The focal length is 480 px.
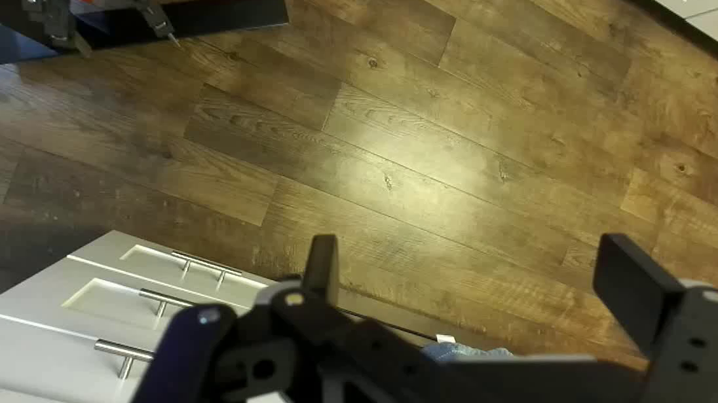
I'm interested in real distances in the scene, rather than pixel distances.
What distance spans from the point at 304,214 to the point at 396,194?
277 mm

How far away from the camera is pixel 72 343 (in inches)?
22.93

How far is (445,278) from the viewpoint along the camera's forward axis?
1485 millimetres

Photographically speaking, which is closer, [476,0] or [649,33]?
[476,0]

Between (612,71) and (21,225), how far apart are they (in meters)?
1.741

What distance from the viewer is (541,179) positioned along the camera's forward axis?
60.17 inches

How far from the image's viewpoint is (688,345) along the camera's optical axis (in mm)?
89

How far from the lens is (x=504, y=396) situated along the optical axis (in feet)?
0.278

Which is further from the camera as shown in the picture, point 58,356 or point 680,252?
point 680,252

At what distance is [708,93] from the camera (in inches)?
64.30

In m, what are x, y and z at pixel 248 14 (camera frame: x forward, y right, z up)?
(1.198, -0.269, 0.459)

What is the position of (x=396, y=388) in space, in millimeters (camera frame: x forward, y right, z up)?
(80, 6, -31)

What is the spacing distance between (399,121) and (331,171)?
0.811 ft

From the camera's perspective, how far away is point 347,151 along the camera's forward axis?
4.500 ft

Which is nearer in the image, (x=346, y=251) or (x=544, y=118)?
(x=346, y=251)

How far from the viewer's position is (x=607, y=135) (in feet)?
5.135

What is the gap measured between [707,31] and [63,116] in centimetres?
186.2
